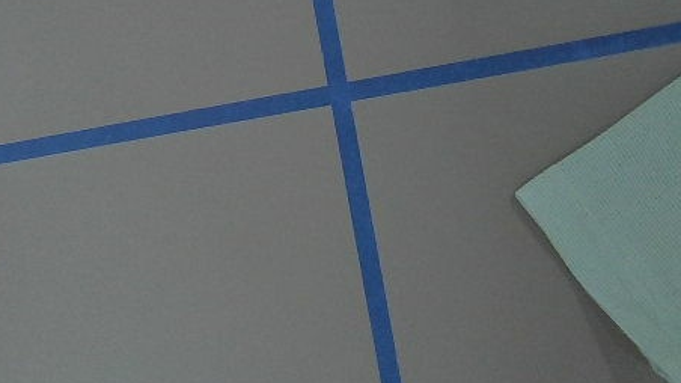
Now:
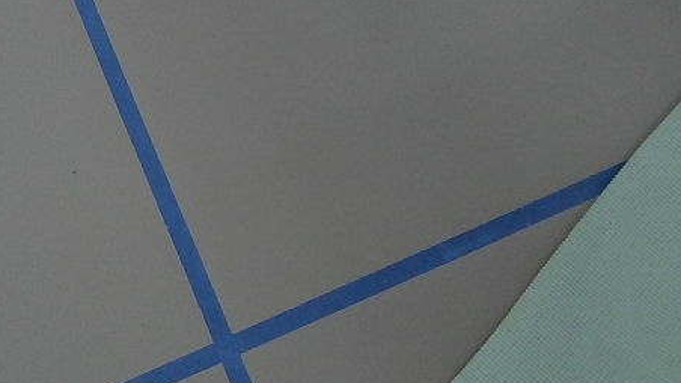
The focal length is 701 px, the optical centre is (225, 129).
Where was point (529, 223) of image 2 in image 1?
[668, 41]
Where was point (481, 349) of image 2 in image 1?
[585, 145]
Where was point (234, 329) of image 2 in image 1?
[350, 77]
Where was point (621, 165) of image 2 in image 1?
out of view
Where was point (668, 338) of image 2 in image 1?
out of view
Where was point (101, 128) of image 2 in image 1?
out of view
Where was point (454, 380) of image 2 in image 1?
[551, 168]
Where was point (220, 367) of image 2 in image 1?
[329, 108]
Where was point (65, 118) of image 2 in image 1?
out of view
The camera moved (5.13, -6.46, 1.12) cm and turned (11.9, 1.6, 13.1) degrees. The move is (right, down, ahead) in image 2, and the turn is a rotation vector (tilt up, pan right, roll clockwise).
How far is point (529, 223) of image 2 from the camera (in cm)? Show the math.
Same point in image 1: (668, 41)
Lens distortion: small
Corrected for the turn = (668, 41) rotated by (-11.9, -1.6, -13.1) degrees = (619, 94)
Disparity in y = 94 - 223 = -129 px
Pixels from centre = 94 - 129 = -35 px
Depth = (focal length · move down - pixels from centre · move ahead) / disparity = (701 · (-6.46) - (-35) · 1.12) / (-129) = (-4528.46 - (-39.2)) / (-129) = -4489.26 / (-129) = 34.8 cm
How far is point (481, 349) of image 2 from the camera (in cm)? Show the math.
Same point in image 1: (585, 145)
Lens distortion: small
Corrected for the turn = (585, 145) rotated by (-11.9, -1.6, -13.1) degrees = (576, 210)
Disparity in y = 210 - 349 = -139 px
Pixels from centre = 210 - 129 = 81 px
Depth = (focal length · move down - pixels from centre · move ahead) / disparity = (701 · (-6.46) - 81 · 1.12) / (-139) = (-4528.46 - 90.72) / (-139) = -4619.18 / (-139) = 33.2 cm
